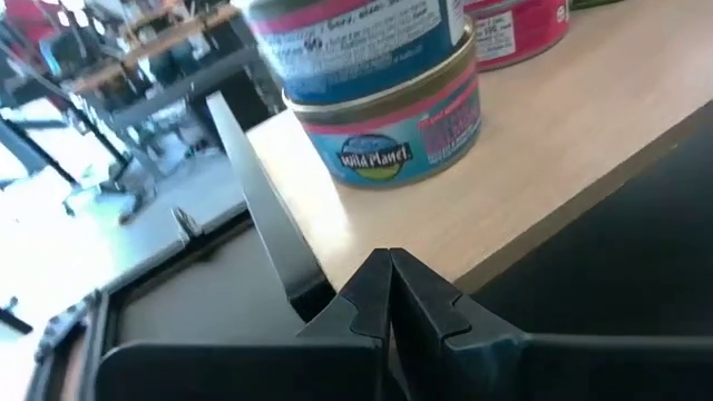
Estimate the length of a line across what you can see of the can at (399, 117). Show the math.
Actual size ≈ 7.2 cm
Opposite edges: (319, 152), (477, 85)
Apparent size = √((477 - 319)² + (152 - 85)²) = 172 px
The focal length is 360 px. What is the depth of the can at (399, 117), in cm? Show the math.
Distance from the camera = focal length × actual size / apparent size = 360 × 7.2 / 172 = 15.1 cm
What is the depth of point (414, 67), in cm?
12.7
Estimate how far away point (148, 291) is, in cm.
41.2
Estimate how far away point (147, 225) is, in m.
2.458
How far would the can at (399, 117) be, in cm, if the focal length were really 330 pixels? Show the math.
Distance from the camera = focal length × actual size / apparent size = 330 × 7.2 / 172 = 13.8 cm
